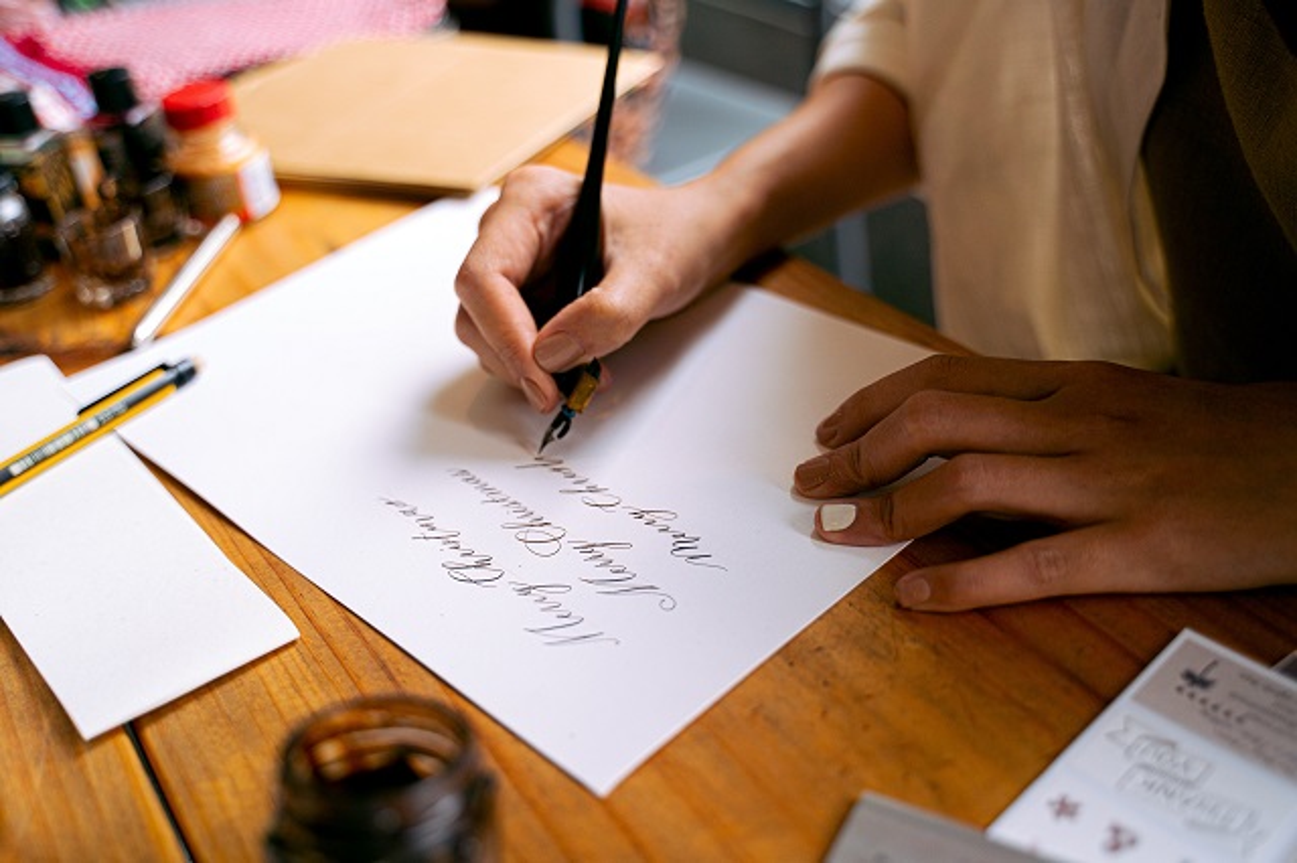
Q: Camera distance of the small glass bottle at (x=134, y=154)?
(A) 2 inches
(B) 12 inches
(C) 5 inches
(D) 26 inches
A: D
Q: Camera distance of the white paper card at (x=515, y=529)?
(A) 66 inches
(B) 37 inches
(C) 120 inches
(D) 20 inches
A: D
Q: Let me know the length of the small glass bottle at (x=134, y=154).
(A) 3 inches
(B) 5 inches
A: A
